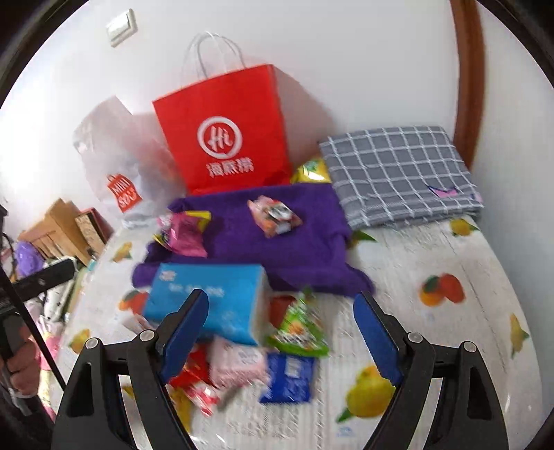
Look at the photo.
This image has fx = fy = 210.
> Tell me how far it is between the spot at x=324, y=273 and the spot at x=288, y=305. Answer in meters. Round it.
about 0.06 meters
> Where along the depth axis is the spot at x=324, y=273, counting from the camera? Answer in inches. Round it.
about 10 inches
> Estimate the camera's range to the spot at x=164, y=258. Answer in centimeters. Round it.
about 35 centimeters
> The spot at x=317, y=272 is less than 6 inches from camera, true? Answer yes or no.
no
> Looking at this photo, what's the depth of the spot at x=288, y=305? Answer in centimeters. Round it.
about 27 centimeters
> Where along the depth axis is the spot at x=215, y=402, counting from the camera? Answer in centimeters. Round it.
about 17 centimeters
